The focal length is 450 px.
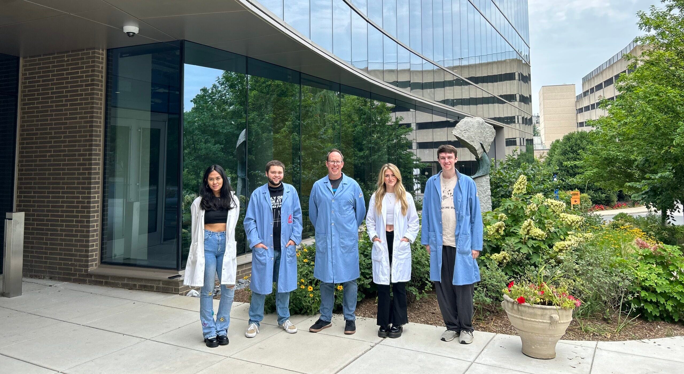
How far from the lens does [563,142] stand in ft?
113

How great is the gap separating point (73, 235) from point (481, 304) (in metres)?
6.62

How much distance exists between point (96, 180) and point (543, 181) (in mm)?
10050

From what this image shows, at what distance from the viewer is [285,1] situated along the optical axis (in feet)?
28.6

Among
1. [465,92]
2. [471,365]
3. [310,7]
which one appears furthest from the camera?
[465,92]

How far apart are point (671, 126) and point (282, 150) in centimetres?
842

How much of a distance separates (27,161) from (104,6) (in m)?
3.82

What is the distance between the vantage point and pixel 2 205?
809 centimetres

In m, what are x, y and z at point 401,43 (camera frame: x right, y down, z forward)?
(2.00, -4.84, 15.22)

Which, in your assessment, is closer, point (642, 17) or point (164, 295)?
point (164, 295)

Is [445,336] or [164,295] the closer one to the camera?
[445,336]

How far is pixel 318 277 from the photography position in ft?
16.6

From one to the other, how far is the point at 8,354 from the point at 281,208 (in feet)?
9.91

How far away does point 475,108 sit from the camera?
72.4 ft

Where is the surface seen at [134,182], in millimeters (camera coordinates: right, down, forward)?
(-3597, -74, 7820)

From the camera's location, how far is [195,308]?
611 cm

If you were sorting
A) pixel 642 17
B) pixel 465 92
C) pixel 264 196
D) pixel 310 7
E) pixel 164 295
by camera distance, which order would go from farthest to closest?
pixel 465 92 > pixel 642 17 > pixel 310 7 > pixel 164 295 > pixel 264 196

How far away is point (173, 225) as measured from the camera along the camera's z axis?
293 inches

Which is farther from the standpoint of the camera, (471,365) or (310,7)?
(310,7)

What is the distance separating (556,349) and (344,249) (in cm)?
234

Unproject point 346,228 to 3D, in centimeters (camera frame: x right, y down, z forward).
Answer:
(5, 46, 497)

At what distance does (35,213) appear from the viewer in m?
7.97

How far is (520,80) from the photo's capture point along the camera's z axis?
95.3 ft
